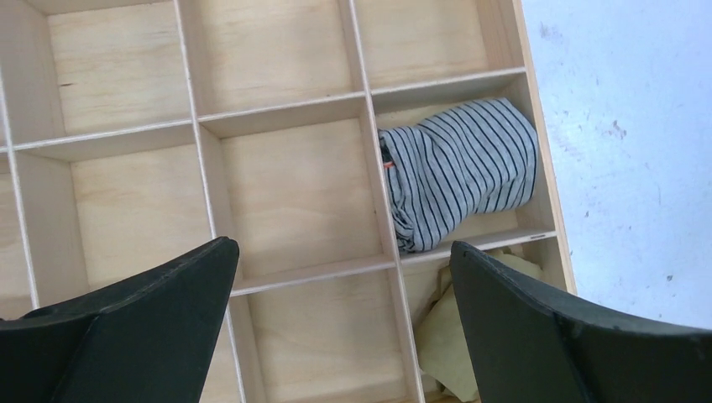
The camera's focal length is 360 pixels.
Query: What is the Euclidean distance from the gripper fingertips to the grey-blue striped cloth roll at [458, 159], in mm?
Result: about 124 mm
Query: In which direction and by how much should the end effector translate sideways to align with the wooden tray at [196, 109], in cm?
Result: 10 cm to the left
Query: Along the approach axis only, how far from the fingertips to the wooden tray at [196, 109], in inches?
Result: about 4 in
